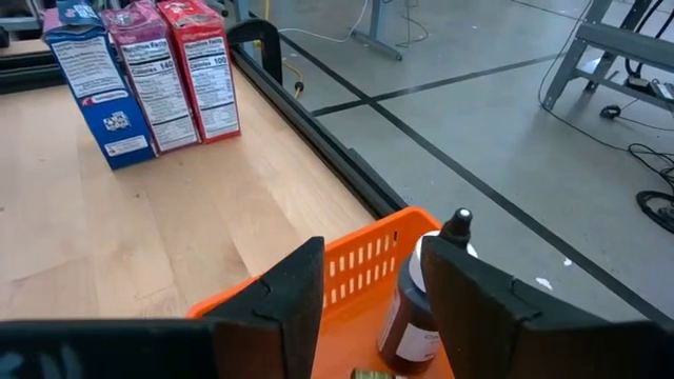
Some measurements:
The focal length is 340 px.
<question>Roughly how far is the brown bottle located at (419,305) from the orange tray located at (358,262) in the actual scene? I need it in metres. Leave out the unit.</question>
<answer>0.070</answer>
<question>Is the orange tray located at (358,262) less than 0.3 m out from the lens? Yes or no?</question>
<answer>yes</answer>
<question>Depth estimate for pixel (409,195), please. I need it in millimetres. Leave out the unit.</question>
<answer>1579</answer>
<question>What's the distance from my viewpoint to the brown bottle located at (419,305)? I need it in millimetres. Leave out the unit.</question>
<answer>150</answer>
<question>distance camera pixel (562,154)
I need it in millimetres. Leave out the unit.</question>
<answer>1910</answer>
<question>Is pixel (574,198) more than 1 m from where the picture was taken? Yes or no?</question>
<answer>yes</answer>
